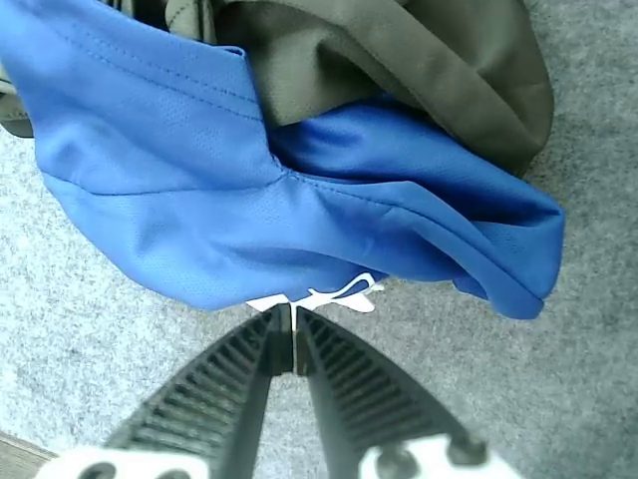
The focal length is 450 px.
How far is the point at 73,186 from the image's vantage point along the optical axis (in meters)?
0.20

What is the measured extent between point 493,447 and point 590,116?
0.613ft

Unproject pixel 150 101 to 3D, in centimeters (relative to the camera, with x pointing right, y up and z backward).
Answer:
(-5.4, 4.5, -14.7)

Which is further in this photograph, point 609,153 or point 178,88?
point 609,153

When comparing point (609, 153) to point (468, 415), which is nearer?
point (609, 153)

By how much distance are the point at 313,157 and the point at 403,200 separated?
38 millimetres

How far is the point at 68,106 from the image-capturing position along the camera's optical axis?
0.18 meters

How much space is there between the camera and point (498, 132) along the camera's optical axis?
177 mm

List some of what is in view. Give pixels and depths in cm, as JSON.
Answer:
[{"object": "blue shirt", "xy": [230, 191], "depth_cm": 16.6}, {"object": "white tag", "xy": [329, 295], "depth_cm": 19.0}]

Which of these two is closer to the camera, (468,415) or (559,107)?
(559,107)

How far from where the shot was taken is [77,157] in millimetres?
192

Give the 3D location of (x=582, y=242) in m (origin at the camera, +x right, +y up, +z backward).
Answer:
(0.140, -0.001, -0.239)

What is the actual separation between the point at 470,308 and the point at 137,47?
20.6 centimetres

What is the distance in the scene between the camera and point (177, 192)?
181mm

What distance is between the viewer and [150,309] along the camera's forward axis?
287mm

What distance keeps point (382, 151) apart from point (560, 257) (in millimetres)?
84

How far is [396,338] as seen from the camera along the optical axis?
0.26 m

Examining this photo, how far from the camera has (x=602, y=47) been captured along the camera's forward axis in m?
0.23
